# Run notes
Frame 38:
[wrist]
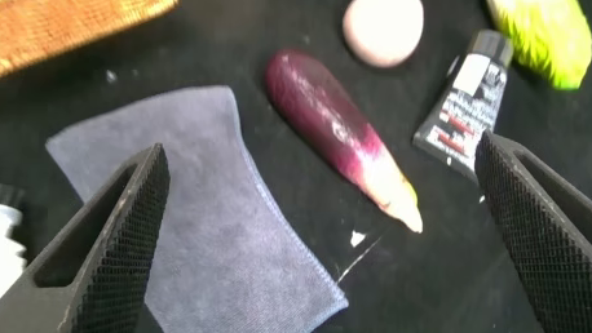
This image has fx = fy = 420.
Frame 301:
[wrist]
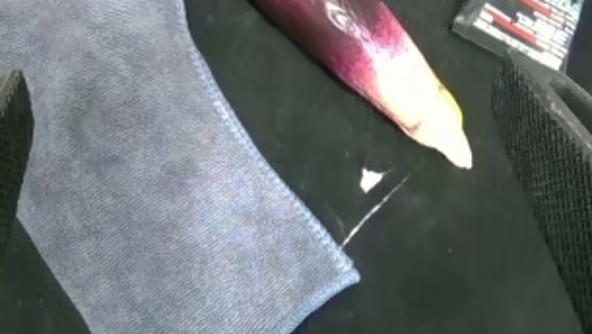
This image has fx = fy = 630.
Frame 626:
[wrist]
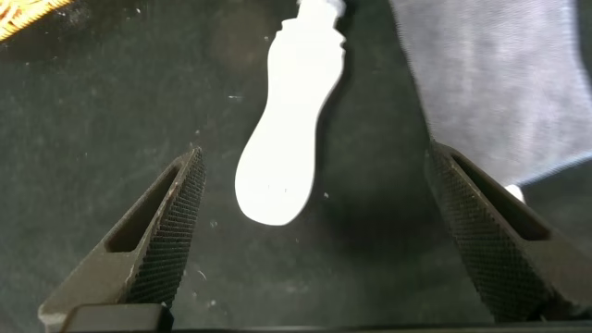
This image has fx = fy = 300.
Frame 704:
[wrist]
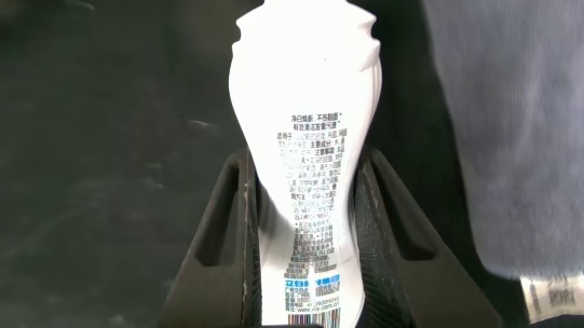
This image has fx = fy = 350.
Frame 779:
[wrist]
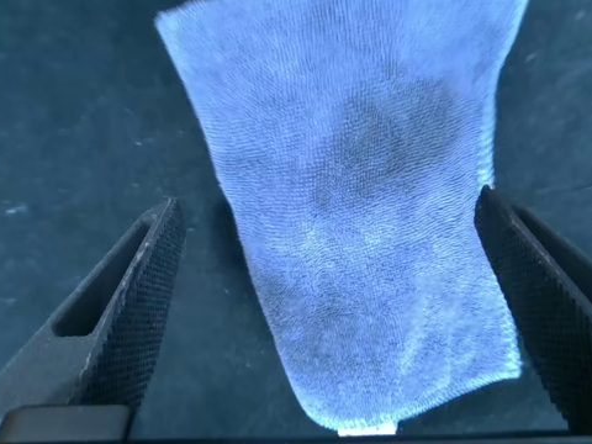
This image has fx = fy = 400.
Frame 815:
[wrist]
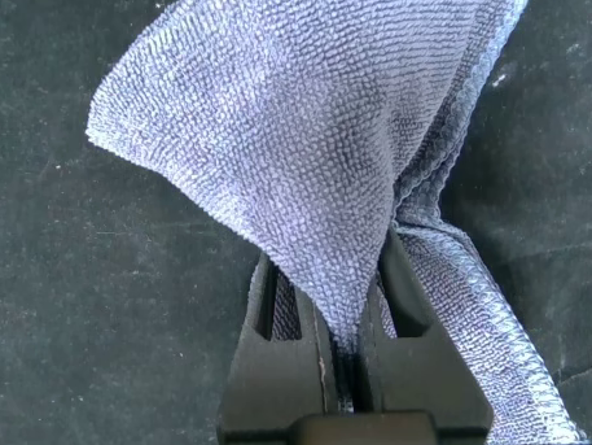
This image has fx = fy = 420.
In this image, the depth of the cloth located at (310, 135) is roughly 3.2 inches.
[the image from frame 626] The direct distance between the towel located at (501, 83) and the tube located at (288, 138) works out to 5.1 inches.
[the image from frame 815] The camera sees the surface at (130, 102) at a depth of 3.3 inches.
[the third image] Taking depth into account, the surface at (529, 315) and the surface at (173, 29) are 8.7 inches apart.
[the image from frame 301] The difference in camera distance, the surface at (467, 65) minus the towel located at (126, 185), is 4.8 inches.
